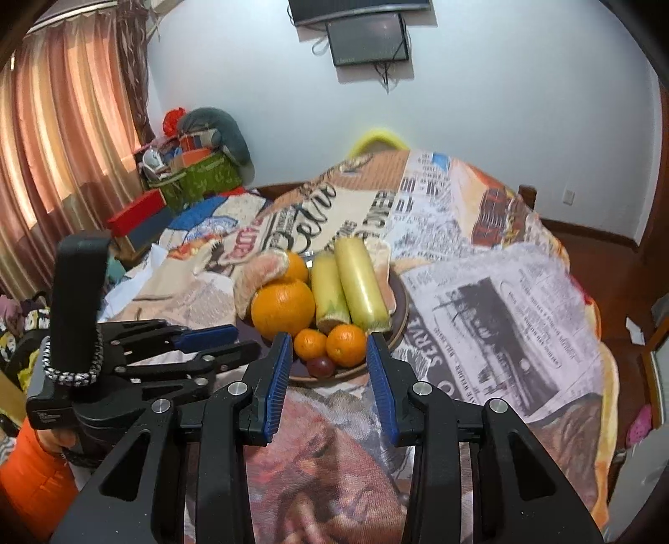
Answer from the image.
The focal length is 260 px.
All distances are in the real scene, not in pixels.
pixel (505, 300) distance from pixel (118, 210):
2029 mm
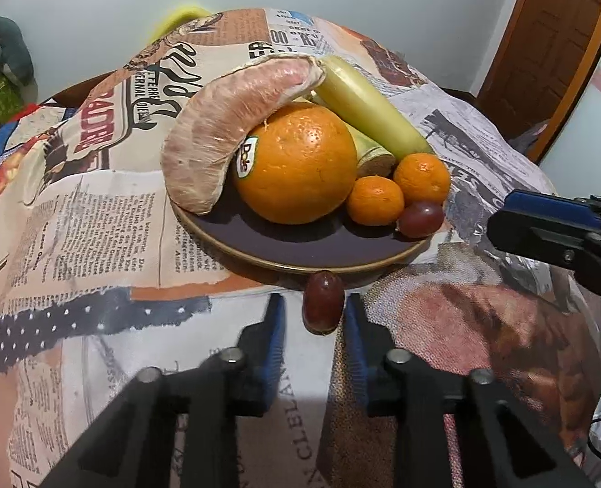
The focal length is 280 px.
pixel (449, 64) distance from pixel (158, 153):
2191 mm
